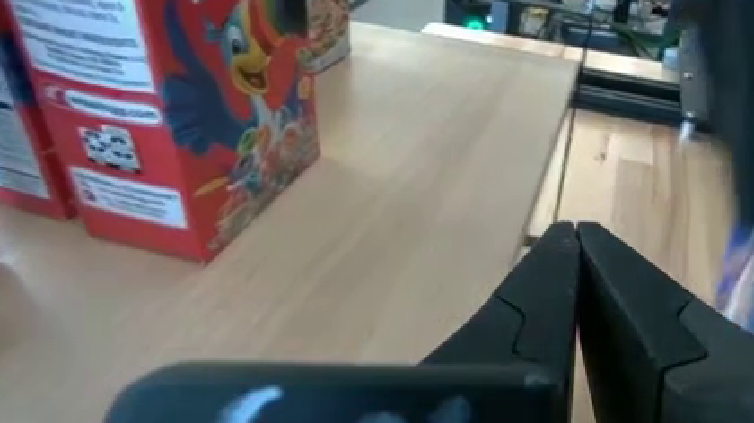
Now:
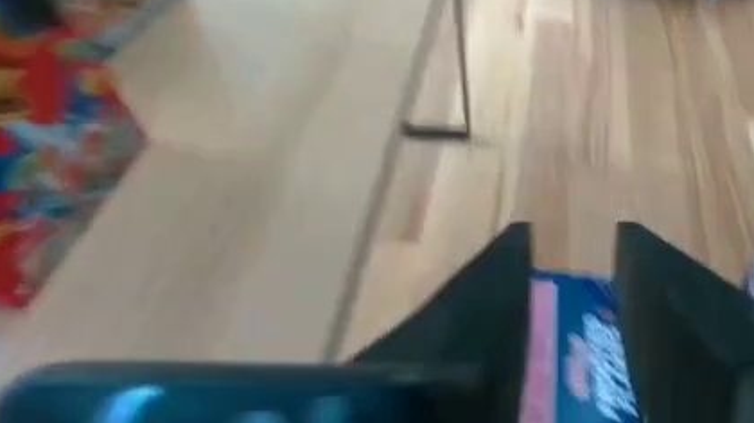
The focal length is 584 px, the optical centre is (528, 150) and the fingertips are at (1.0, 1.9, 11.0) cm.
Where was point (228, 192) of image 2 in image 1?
[387, 209]
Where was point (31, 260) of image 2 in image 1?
[226, 221]
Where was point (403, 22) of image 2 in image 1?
[540, 106]
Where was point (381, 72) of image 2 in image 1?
[523, 138]
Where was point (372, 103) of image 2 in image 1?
[516, 159]
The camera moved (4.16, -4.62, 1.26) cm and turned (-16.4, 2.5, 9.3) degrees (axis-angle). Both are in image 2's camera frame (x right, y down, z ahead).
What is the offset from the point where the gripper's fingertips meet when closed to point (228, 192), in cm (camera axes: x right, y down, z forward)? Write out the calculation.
Same point in image 1: (387, 209)
Lens distortion: small
With the camera's turn undone = (387, 209) rotated by (16.4, -2.5, -9.3) degrees = (357, 66)
Disparity in x = 357 - 228 = 129 px
Pixels from centre = 357 - 528 = -171 px
Depth = (focal length · move right - pixels from centre · move ahead) / disparity = (584 · 4.16 - (-171) · 1.26) / 129 = (2429.44 - (-215.46)) / 129 = 2644.9 / 129 = 20.5 cm
Right of the camera = (x - centre x) · depth / focal length = (228 - 528) · 20.5 / 584 = -10.5 cm
Down from the camera = (y - centre y) · depth / focal length = (192 - 150) · 20.5 / 584 = 1.5 cm
From the fingertips = (right, down, depth) - fingertips = (-10.5, 1.5, 20.5) - (1.0, 1.9, 11.0) = (-11.5, -0.4, 9.5) cm
Is that point where the fingertips would close? no
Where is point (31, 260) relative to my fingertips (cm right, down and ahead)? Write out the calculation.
Same point in image 1: (226, 221)
Lens distortion: small
With the camera's turn undone = (226, 221) rotated by (16.4, -2.5, -9.3) degrees = (197, 104)
Disparity in x = 197 - 31 = 166 px
Pixels from centre = 197 - 528 = -331 px
Depth = (focal length · move right - pixels from centre · move ahead) / disparity = (584 · 4.16 - (-331) · 1.26) / 166 = (2429.44 - (-417.06)) / 166 = 2846.5 / 166 = 17.1 cm
Right of the camera ≈ -14.8 cm
Down from the camera ≈ 3.3 cm
From the fingertips = (right, down, depth) - fingertips = (-14.8, 3.3, 17.1) - (1.0, 1.9, 11.0) = (-15.8, 1.4, 6.1) cm
Is that point where the fingertips would close? no
